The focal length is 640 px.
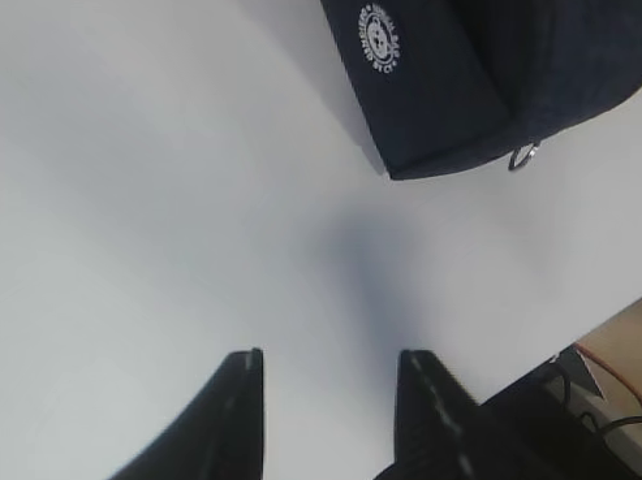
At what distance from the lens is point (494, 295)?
1.272ft

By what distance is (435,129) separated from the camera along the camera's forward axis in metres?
0.307

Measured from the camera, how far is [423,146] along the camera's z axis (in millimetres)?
325

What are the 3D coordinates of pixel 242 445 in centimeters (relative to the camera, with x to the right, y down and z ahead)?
(-1.1, 3.0, 9.5)

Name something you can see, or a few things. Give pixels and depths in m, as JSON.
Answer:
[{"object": "lunch bag", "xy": [490, 55], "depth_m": 0.255}]

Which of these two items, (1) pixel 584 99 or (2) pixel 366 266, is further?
(2) pixel 366 266

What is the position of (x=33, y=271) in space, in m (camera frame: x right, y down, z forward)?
(-0.149, 0.016, 0.334)

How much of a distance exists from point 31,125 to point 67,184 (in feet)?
0.114

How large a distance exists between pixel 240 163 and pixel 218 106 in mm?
33

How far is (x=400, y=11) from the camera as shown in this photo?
0.917ft

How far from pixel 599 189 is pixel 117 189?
289 millimetres

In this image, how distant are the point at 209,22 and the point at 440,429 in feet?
1.010

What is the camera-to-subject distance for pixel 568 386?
1042 mm

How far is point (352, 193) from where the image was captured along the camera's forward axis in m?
0.369

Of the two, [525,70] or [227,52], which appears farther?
[227,52]

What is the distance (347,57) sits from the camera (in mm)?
355

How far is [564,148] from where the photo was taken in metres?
0.398

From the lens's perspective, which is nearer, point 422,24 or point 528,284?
point 422,24
